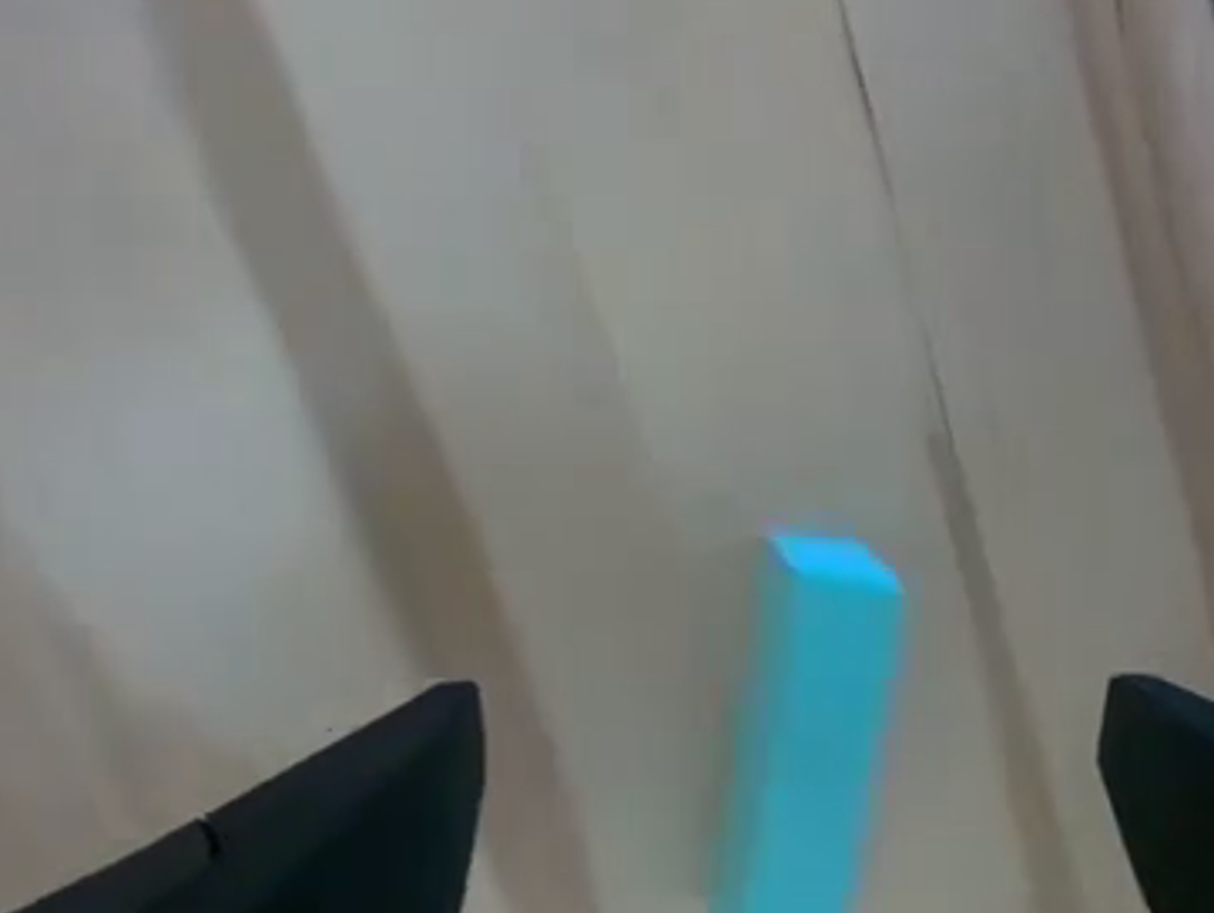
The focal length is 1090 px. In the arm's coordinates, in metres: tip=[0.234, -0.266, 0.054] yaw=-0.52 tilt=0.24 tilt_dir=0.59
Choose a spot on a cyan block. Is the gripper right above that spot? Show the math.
Cyan block: pixel (819, 696)
Spot straight below the gripper: (713, 606)
Error right in the picture ≈ 0.013 m
Error up in the picture ≈ -0.008 m
Picture right, in the arm's axes = (cos(yaw), sin(yaw)) = (cos(-0.52), sin(-0.52)) = (0.868, -0.497)
Picture up, in the arm's axes = (-sin(yaw), cos(yaw)) = (0.497, 0.868)
Move = error right * picture right + error up * picture up = 0.013 * (0.868, -0.497) + (-0.008) * (0.497, 0.868) = (0.007, -0.013) m
Target = tip + move = (0.234, -0.266) + (0.007, -0.013) = (0.241, -0.279) m
Length of the move = sqrt(0.007^2 + (-0.013)^2) = 0.015 m
Lined up (within 0.02 m)? 0.015 < 0.02, so yes
